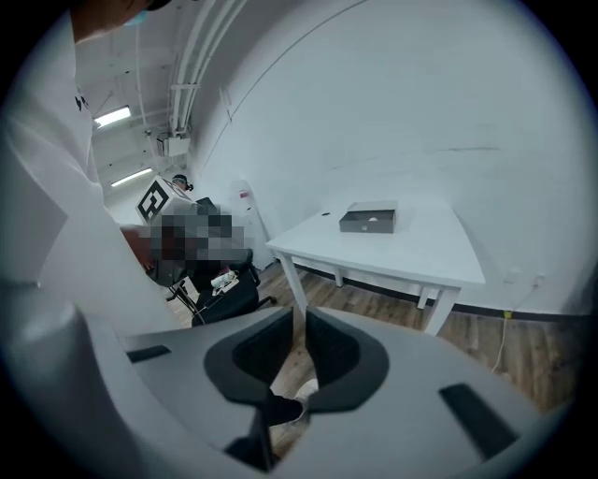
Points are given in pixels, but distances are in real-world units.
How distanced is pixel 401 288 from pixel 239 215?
5.424 feet

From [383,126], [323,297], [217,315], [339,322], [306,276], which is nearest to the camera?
[339,322]

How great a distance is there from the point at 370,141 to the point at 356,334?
0.85 m

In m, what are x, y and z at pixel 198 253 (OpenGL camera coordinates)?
(-0.128, -0.019, -0.157)

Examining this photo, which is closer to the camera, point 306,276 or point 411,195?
point 411,195

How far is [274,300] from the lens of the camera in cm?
124.1

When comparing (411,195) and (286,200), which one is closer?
(411,195)

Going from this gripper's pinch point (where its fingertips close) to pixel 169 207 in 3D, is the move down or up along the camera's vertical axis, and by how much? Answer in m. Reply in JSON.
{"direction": "up", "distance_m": 0.093}

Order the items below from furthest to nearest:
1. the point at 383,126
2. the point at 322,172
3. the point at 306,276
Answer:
the point at 306,276 → the point at 322,172 → the point at 383,126

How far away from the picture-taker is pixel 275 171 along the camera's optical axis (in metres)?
1.13

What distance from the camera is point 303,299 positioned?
2.592 ft

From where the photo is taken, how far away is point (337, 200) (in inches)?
35.58

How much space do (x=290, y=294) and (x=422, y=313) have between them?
3.664 ft

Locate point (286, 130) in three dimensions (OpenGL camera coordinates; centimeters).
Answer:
(-9.4, 76.9, -87.1)

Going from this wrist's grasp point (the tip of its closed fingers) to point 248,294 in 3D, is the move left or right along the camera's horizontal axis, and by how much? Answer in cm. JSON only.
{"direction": "left", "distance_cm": 30.2}

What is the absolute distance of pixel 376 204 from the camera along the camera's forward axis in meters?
0.58

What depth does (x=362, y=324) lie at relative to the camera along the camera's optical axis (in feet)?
0.24

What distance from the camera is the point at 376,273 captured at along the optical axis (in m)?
0.36

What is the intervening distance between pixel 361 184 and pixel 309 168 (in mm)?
369

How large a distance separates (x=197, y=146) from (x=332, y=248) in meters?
2.94

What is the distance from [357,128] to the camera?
0.62 meters

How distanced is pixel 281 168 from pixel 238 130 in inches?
27.60

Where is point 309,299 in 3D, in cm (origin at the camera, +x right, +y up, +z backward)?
(9.1, -55.3, -119.9)

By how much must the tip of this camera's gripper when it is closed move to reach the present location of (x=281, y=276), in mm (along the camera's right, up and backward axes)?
(-197, -389, -1470)

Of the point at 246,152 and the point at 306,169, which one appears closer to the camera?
the point at 306,169

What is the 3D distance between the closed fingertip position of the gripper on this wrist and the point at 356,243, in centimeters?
41.1

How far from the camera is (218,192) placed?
6.856ft
